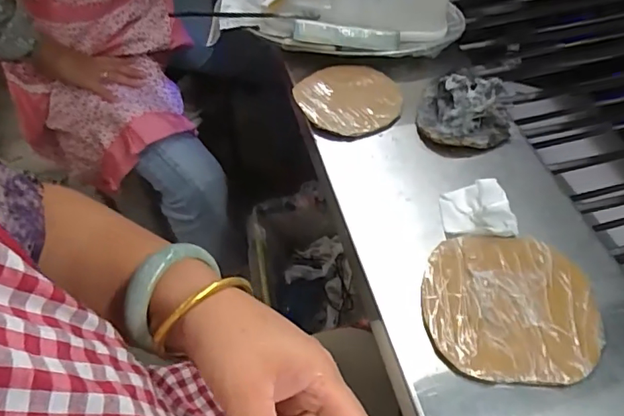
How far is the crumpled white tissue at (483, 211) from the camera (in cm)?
53.3
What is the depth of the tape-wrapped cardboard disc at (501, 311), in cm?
47.3
